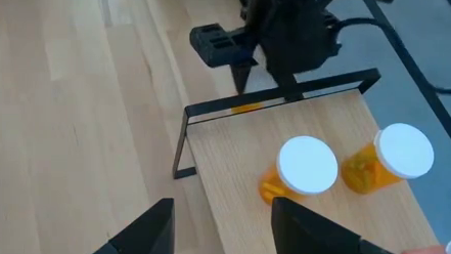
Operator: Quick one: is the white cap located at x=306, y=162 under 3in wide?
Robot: Yes.
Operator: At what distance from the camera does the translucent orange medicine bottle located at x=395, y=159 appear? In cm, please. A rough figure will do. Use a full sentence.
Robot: The distance from the camera to the translucent orange medicine bottle located at x=395, y=159 is 26cm.
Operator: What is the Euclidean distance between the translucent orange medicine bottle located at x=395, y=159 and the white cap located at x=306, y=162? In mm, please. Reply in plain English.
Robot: Straight-line distance, the translucent orange medicine bottle located at x=395, y=159 to the white cap located at x=306, y=162: 77mm.
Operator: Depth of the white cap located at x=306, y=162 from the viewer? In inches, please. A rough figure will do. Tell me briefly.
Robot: The white cap located at x=306, y=162 sits 10in from the camera.
